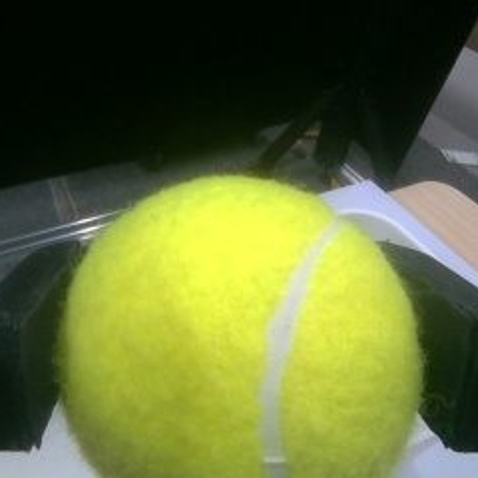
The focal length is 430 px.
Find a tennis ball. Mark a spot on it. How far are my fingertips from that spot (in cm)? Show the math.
Where the fingertips would meet: at (220, 263), depth: about 11.2 cm
Tennis ball: at (238, 357), depth: about 6.1 cm
Ahead = object depth - fingertip depth = 6.1 - 11.2 = -5.1 cm
Right of the fingertips: about -0.2 cm
Down from the fingertips: about 1.0 cm
Distance = sqrt(ahead^2 + right^2 + down^2) = sqrt((-5.1)^2 + (-0.2)^2 + 1.0^2) = 5.2 cm
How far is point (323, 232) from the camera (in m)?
0.07
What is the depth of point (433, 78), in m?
1.11
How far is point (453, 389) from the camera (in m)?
0.07
